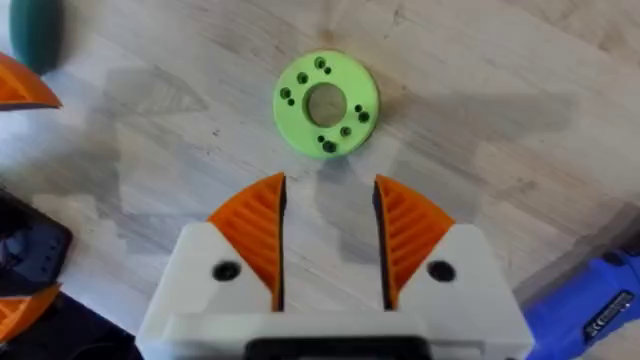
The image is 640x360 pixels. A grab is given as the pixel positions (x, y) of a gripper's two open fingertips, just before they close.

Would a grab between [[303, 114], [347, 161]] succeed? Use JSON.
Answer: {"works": false, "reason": "finger_hits_object"}

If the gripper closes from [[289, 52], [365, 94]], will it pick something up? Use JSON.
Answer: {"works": false, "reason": "finger_hits_object"}

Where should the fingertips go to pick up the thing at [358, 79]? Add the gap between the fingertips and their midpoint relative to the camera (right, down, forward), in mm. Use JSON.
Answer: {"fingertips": [[258, 125], [336, 103]], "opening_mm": 74, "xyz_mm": [-25, -54, 326]}

